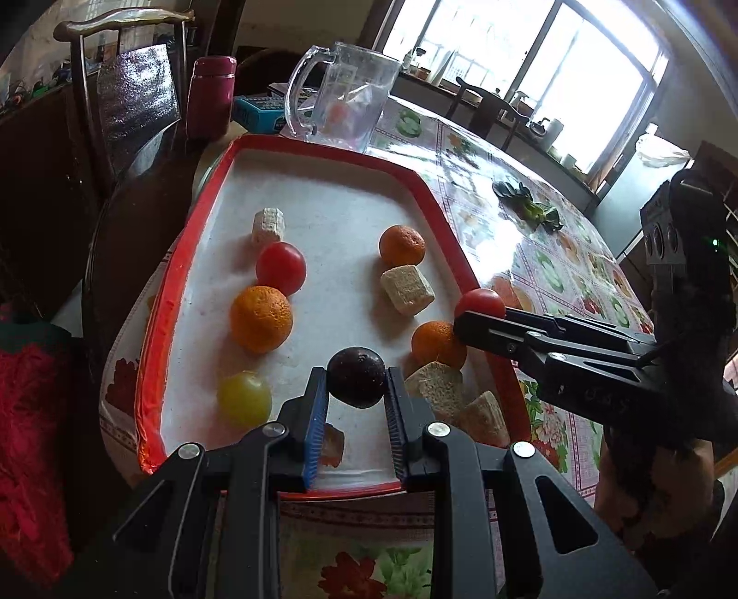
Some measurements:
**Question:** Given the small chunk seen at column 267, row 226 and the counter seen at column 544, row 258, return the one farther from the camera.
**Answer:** the counter

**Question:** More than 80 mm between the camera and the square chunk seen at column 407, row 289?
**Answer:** yes

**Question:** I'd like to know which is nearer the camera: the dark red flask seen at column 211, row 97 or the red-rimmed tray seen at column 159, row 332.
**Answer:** the red-rimmed tray

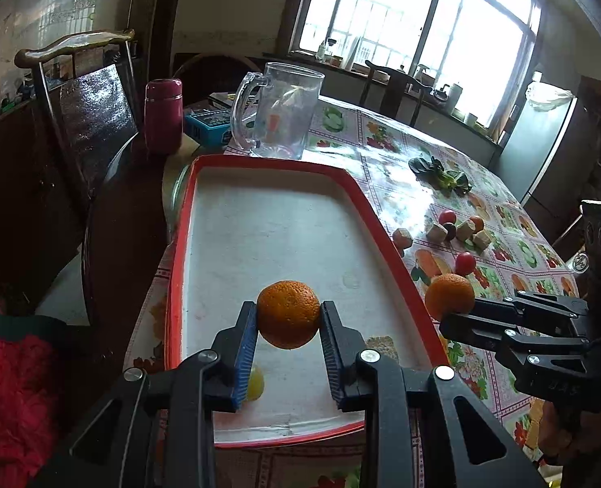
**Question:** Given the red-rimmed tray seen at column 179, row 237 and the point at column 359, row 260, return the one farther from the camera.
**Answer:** the point at column 359, row 260

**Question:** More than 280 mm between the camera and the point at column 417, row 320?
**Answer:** no

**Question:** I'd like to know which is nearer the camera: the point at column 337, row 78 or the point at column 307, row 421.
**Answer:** the point at column 307, row 421

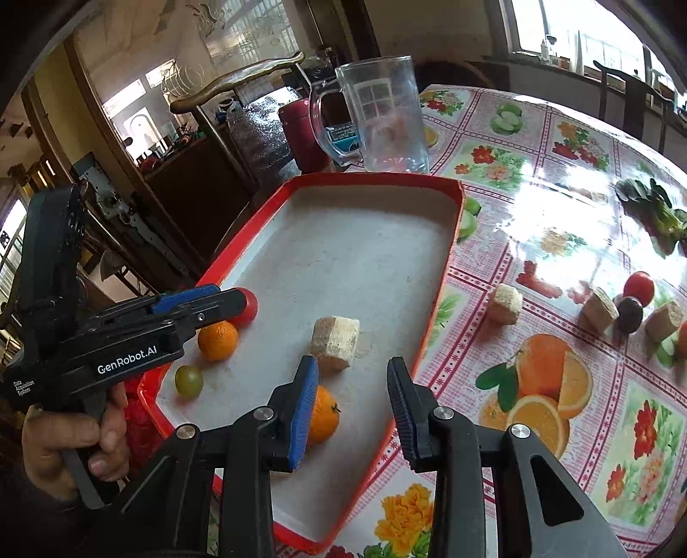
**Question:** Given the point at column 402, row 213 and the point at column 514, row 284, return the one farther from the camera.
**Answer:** the point at column 402, row 213

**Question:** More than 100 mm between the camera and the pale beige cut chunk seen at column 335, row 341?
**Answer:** yes

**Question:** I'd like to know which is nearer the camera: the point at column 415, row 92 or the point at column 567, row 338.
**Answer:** the point at column 567, row 338

